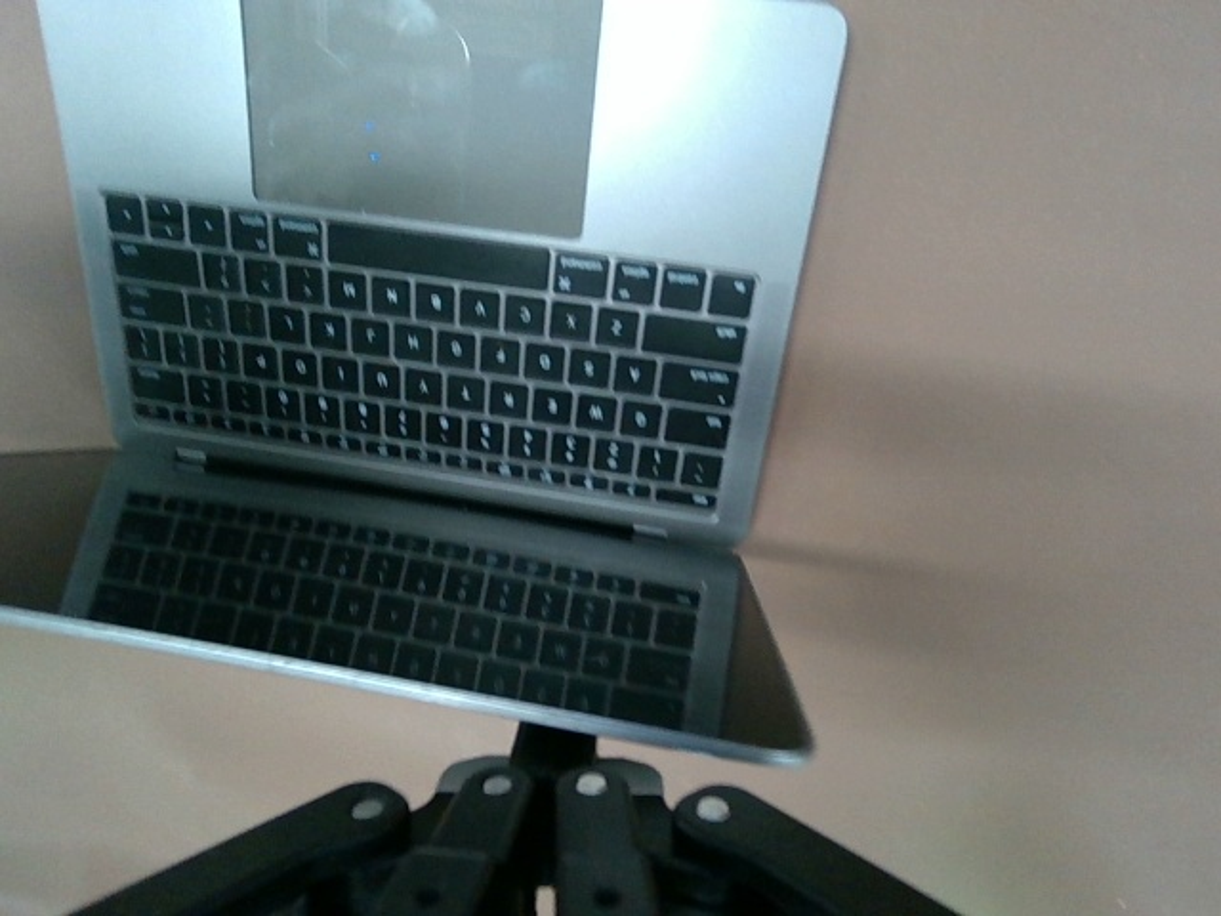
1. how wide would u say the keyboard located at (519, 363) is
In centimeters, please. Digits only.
10.3
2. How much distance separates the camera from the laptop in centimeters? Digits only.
30.0
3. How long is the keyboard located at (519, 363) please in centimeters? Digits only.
27.6
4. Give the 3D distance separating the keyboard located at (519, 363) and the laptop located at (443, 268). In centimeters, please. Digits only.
4.9
